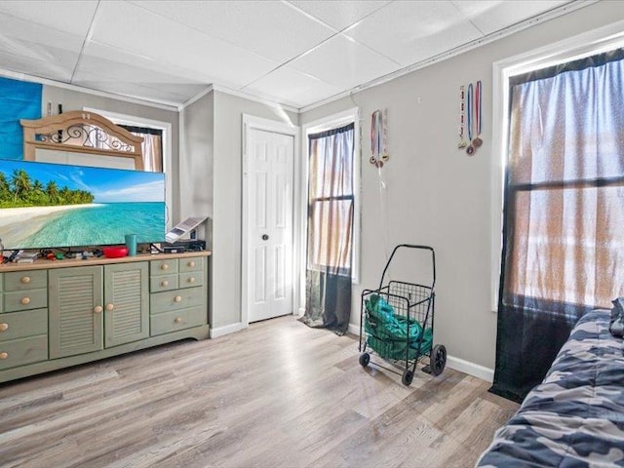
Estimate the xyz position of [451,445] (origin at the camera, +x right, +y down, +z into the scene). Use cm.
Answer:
(76, 115, 186)

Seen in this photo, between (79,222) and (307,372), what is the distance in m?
2.38

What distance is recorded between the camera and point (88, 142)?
11.0ft

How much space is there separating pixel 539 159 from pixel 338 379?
6.90 ft

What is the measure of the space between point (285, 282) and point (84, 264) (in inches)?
82.6

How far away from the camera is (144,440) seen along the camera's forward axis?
1913mm

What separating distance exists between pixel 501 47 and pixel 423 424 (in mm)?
2615

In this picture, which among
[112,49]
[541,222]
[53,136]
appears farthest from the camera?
[53,136]

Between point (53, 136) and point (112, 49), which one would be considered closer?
point (112, 49)

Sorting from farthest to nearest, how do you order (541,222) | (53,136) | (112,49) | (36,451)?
1. (53,136)
2. (112,49)
3. (541,222)
4. (36,451)

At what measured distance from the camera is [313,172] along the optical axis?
4.02 m

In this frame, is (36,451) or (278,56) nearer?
(36,451)

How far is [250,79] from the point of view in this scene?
130 inches

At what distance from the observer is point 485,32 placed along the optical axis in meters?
2.45

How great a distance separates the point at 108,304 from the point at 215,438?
5.29 feet

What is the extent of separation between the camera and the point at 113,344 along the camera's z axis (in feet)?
9.60

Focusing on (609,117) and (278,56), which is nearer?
(609,117)

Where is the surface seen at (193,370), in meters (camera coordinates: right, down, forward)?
(-0.96, 1.11, 2.76)

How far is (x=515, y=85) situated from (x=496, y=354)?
1902mm

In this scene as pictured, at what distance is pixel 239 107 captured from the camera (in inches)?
144

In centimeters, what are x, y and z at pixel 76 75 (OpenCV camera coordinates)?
(-217, -146, 316)

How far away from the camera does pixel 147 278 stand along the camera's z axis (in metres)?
3.10

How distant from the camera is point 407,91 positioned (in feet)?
10.1
